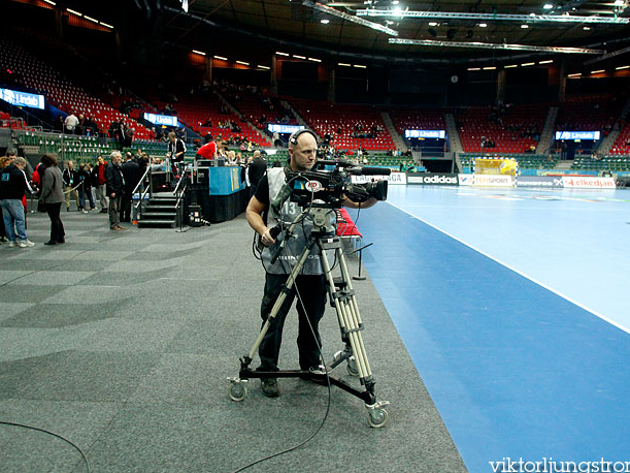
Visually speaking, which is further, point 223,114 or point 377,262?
point 223,114

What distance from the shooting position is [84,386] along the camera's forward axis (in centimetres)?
335

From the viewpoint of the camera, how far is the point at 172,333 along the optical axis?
4.45 m

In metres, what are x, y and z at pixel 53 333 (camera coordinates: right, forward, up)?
(-2.57, 4.46, -0.95)

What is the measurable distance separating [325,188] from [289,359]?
1708 millimetres

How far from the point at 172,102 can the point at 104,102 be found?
6.68 m

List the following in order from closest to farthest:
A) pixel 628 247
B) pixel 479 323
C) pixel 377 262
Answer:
pixel 479 323
pixel 377 262
pixel 628 247

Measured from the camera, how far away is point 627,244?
925 cm

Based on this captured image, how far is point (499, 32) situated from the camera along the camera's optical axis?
107ft

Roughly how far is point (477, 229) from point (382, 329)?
739cm

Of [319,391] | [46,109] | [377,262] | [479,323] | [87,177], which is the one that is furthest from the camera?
[46,109]

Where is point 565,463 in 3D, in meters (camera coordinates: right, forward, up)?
(1.41, 2.54, -1.27)

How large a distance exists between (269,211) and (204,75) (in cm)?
3837

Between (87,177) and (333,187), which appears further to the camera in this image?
(87,177)

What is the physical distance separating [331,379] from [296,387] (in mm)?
356

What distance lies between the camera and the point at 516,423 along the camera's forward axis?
2.92 metres

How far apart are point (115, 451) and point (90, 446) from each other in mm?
178

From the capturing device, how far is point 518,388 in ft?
11.1

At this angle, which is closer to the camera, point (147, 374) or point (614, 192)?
point (147, 374)

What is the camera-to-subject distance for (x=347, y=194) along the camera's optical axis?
9.95 ft

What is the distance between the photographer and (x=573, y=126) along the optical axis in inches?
1577

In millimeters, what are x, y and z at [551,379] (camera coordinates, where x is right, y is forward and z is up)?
(1838, 3529, -1112)

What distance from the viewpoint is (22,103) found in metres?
20.6
